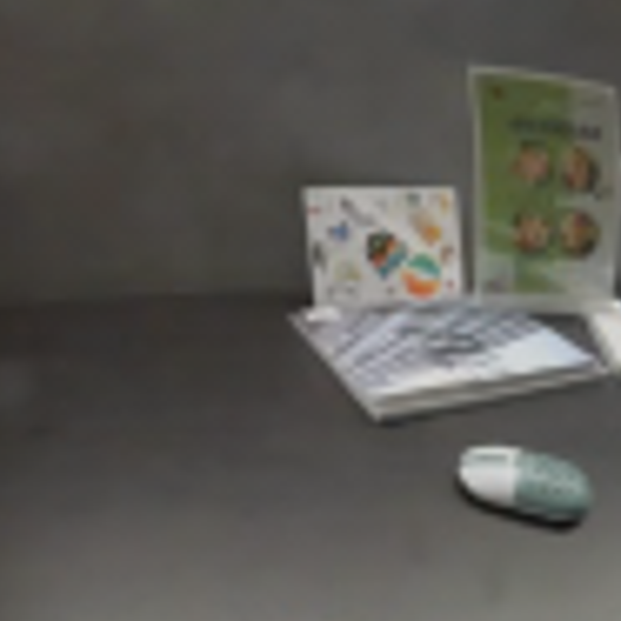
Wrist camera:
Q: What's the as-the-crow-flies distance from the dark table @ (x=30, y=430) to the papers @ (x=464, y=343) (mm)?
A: 456 millimetres
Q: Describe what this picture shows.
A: A blurry view of a dark surface with a rounded white and grey-green object in front of a flat printed stack, a white card with colourful pictures and a green and white packet or sheet.
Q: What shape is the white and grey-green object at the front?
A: A rounded oval
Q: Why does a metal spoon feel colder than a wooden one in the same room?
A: Metal carries heat away from your hand faster than wood does.
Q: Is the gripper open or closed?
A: Can't tell, no gripper is visible
